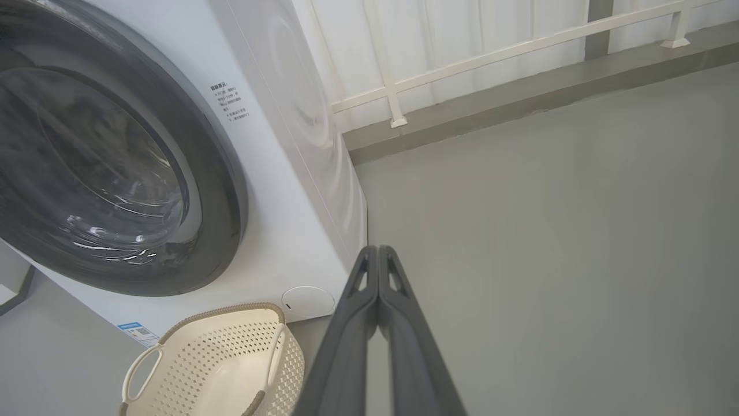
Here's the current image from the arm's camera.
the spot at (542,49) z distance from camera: 102.9 centimetres.
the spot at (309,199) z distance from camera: 42.2 centimetres.
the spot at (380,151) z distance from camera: 105.8 centimetres.
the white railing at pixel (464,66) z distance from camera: 97.9 centimetres.
